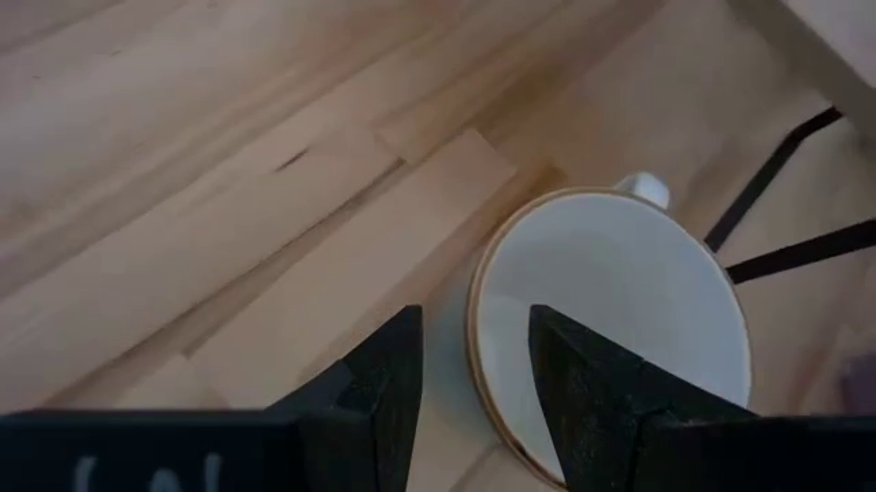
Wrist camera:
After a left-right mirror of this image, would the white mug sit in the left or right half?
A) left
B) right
A) left
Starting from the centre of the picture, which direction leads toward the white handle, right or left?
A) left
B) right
B) right
